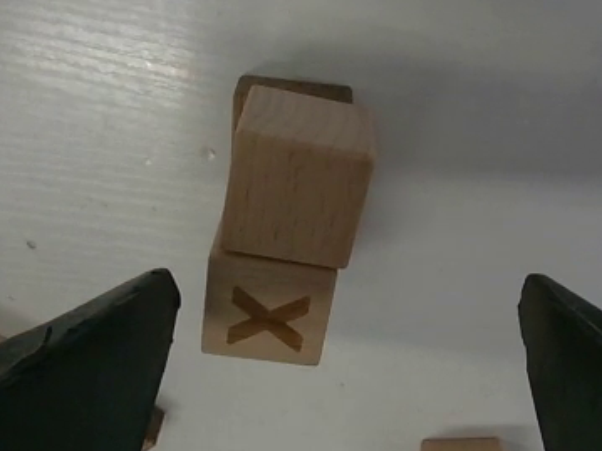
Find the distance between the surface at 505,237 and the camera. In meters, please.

0.197 m.

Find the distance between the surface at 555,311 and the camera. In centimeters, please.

Approximately 11.9 cm.

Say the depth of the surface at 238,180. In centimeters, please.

Depth: 14.2 cm.

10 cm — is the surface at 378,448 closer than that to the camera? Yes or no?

no

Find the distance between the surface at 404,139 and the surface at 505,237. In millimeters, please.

roughly 46 mm

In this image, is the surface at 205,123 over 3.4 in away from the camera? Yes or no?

yes

